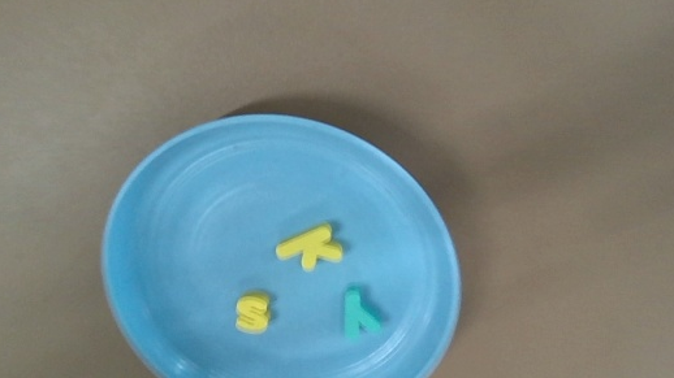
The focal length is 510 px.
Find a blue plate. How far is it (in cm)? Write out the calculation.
Position in the image: (160, 230)
Endpoints: (110, 215), (453, 329)
Apparent size = √((453 − 110)² + (329 − 215)²) = 361 px
Actual size ≈ 19.7 cm
Depth = focal length × actual size / apparent size = 510 × 19.7 / 361 = 27.8 cm
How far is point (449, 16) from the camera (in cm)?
23.1
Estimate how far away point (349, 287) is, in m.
0.295
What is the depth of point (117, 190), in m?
0.286
